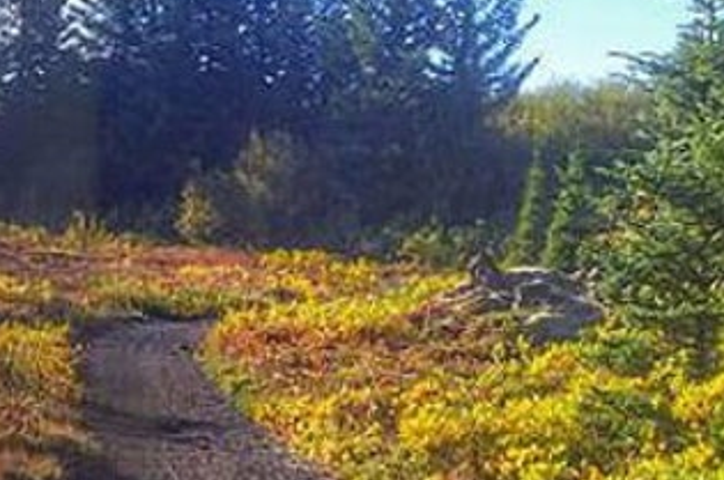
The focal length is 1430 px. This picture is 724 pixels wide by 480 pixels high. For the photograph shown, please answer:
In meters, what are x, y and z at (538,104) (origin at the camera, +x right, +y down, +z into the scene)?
(7.90, -6.09, 64.47)

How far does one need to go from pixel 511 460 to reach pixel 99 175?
4755 cm

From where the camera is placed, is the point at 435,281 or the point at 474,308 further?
the point at 435,281

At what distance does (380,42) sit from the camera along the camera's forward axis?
5797cm

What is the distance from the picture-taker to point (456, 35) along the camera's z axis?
58740mm

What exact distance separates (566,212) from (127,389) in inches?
586

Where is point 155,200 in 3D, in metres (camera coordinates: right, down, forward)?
(-8.64, -1.62, 59.31)

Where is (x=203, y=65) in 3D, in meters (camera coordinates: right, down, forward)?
(-6.94, -7.65, 62.01)

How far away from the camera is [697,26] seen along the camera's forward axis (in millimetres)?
25591

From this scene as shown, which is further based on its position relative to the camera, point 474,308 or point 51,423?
point 474,308

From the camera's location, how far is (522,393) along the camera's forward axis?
18.3m

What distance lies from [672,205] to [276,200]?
124ft

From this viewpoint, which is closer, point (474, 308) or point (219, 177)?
point (474, 308)

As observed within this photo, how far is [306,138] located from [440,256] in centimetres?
1376

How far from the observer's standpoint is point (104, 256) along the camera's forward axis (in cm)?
4333

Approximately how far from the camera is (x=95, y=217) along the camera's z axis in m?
57.6

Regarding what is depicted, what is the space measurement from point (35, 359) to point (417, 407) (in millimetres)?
6979

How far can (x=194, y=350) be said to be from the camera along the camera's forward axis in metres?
27.0

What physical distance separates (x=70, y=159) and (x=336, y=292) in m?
27.7

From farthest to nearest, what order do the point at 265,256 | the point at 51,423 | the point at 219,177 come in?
the point at 219,177 → the point at 265,256 → the point at 51,423

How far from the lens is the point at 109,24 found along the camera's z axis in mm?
63013

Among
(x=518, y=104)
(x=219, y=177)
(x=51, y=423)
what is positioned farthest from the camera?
(x=518, y=104)

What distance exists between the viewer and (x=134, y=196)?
60137 mm
